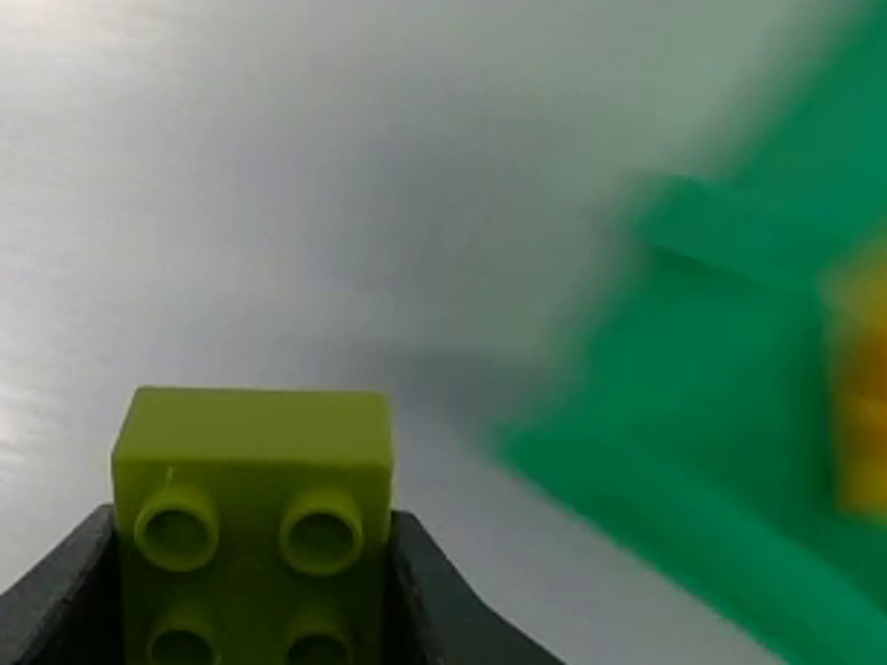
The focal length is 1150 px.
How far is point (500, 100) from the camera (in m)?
0.225
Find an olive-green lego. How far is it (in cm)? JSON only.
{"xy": [252, 494], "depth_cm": 13.0}
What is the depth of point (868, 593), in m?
0.253
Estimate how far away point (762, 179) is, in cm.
18.8
